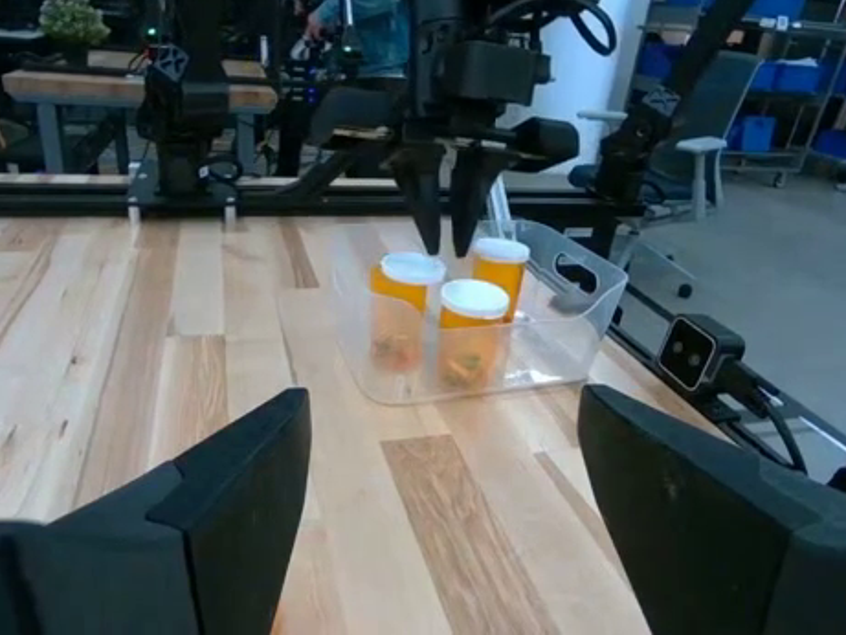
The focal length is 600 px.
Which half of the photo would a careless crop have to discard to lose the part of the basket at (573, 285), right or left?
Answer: right
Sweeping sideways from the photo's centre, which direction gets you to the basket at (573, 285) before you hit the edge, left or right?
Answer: right
